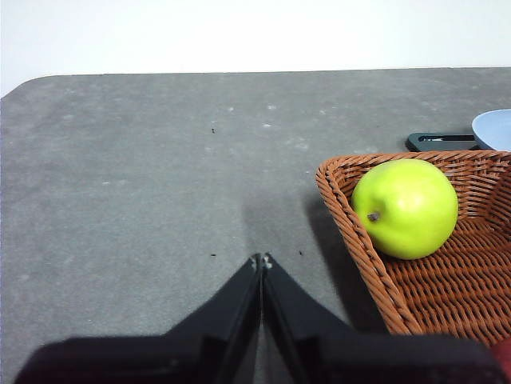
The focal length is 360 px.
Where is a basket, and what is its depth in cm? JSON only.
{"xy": [359, 232], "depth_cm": 23.0}
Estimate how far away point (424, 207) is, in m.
0.24
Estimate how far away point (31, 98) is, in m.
0.60
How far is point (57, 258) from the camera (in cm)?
29.7
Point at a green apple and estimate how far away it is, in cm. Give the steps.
Position in the image: (406, 208)
Edges: (379, 164), (437, 248)
Span in pixels = √((437 - 379)² + (248 - 164)²) = 102 px
Physical span ≈ 7.2 cm
Depth = focal length × physical span / span in pixels = 360 × 7.2 / 102 = 25.4 cm
